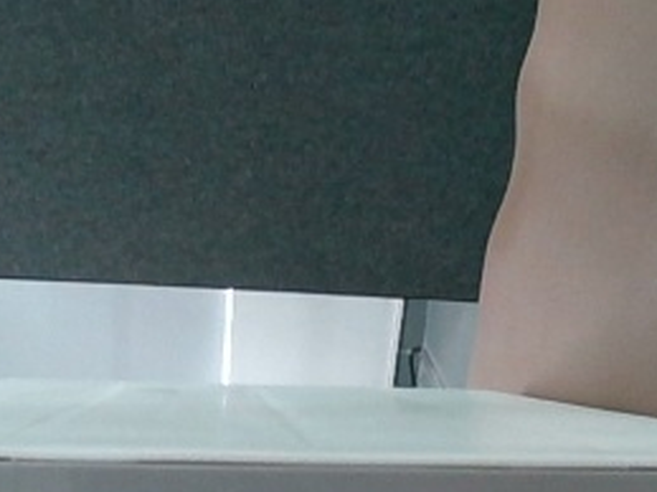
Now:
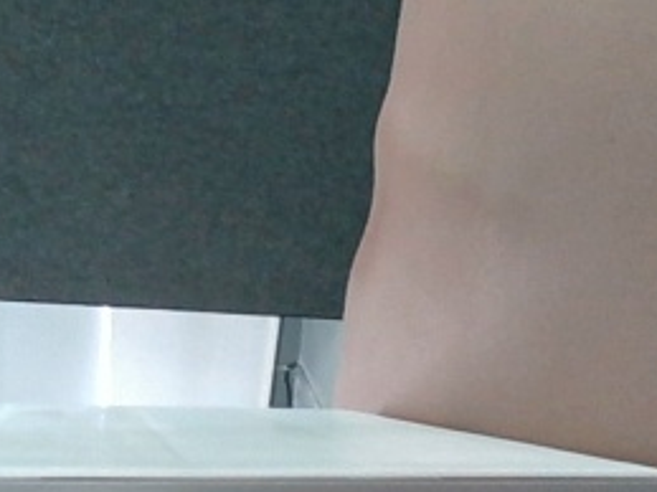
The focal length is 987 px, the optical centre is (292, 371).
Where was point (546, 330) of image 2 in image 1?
out of view
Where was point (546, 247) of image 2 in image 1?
out of view
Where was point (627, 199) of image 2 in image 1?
out of view
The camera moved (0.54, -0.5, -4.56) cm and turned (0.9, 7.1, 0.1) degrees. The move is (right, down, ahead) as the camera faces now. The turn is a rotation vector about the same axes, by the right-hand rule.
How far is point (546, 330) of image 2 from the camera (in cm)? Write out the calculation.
Match in image 1: out of view, so can't triangulate
Estimated depth ≈ 39.3 cm
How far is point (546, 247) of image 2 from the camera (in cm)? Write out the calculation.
Match in image 1: out of view, so can't triangulate
Estimated depth ≈ 39.8 cm
